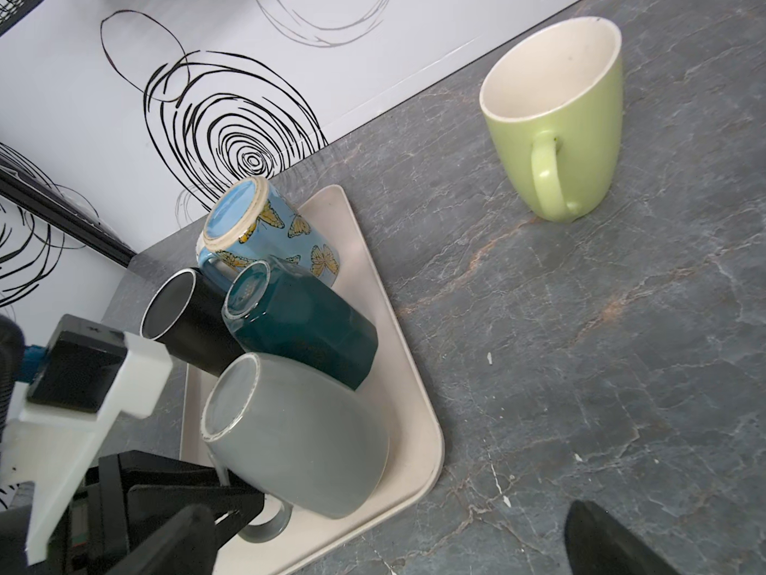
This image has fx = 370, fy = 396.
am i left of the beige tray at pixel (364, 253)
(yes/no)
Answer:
No
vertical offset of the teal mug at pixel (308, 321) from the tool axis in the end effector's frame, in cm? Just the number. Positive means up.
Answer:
-4
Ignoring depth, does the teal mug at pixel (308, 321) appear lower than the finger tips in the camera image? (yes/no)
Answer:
No
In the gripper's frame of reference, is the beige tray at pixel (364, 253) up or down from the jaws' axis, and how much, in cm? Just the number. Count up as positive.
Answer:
-4
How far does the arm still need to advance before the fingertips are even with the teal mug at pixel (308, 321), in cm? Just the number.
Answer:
17
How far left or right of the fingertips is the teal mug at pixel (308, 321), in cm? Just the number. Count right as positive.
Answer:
-5
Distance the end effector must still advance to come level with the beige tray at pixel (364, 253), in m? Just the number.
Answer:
0.32
